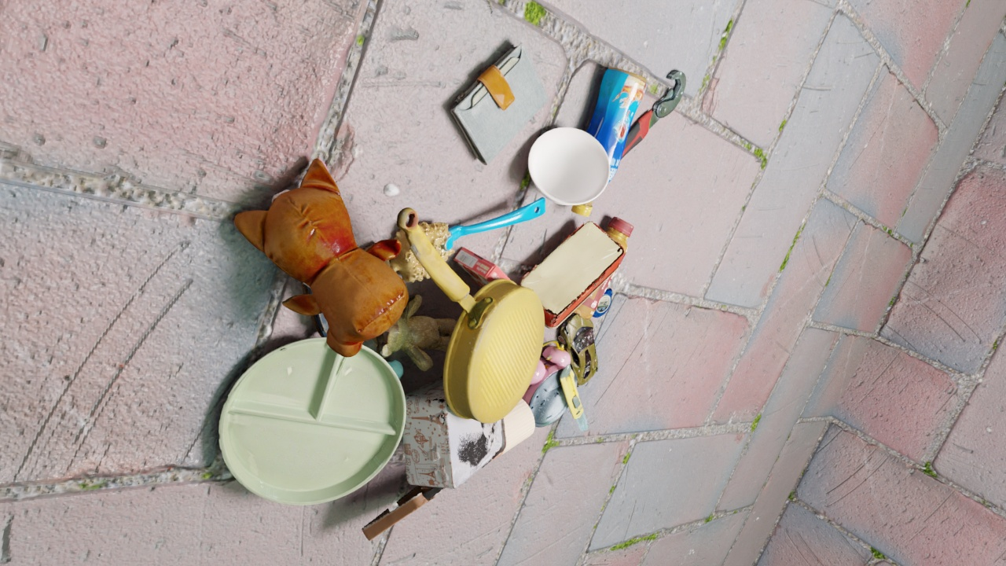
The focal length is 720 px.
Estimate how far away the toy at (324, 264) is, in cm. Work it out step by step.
Edge pixels: (273, 199), (392, 325)
True size: about 19.2 cm
Apparent size = sqrt((392 - 273)^2 + (325 - 199)^2) = 173 px
Depth = focal length * true size / apparent size = 720 * 19.2 / 173 = 79.9 cm
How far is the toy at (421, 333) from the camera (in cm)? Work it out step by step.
Edge pixels: (422, 298), (378, 352)
True size: about 9.6 cm
Apparent size = sqrt((422 - 378)^2 + (352 - 298)^2) = 70 px
Depth = focal length * true size / apparent size = 720 * 9.6 / 70 = 98.7 cm
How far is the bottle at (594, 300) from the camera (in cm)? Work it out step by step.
Edge pixels: (624, 219), (586, 318)
True size: about 17.7 cm
Apparent size = sqrt((624 - 586)^2 + (318 - 219)^2) = 106 px
Depth = focal length * true size / apparent size = 720 * 17.7 / 106 = 120.2 cm
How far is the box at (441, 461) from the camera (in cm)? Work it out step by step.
Edge pixels: (423, 389), (370, 540)
True size: about 23.5 cm
Apparent size = sqrt((423 - 370)^2 + (540 - 389)^2) = 160 px
Depth = focal length * true size / apparent size = 720 * 23.5 / 160 = 105.8 cm
